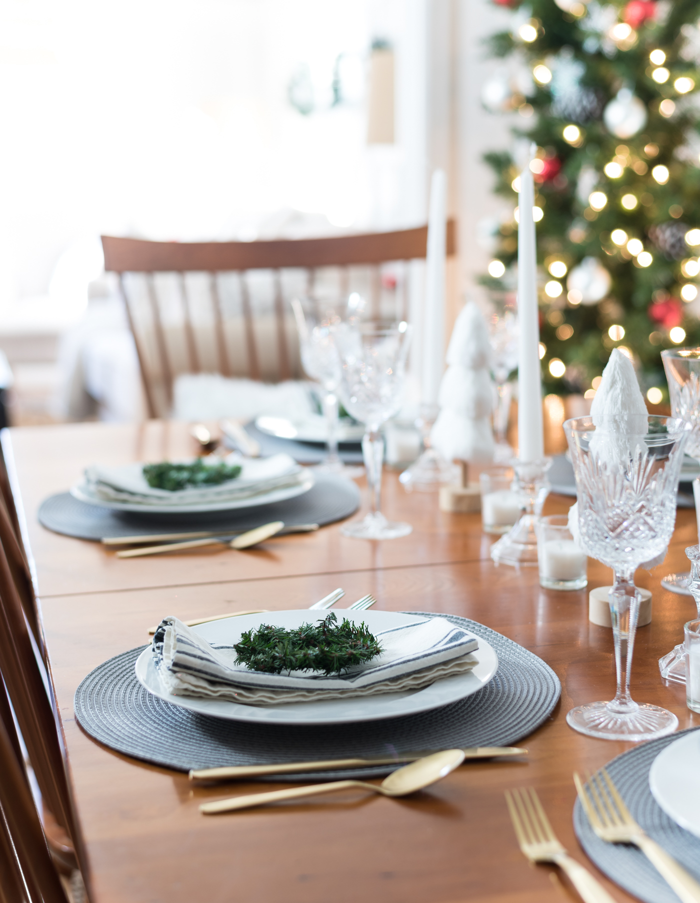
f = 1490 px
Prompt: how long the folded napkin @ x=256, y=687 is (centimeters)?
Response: 23.1 cm or so.

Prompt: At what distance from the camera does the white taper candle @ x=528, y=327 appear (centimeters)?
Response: I'd say 143.6 cm.

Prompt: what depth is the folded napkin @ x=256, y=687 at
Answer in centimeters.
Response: It's about 106.7 cm away.

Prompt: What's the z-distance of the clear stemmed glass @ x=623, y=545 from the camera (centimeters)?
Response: Close to 108.8 cm.

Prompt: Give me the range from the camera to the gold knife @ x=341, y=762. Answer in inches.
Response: Somewhere near 39.0 in.

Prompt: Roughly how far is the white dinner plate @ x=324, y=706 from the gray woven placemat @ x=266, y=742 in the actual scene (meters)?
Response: ~0.050 m

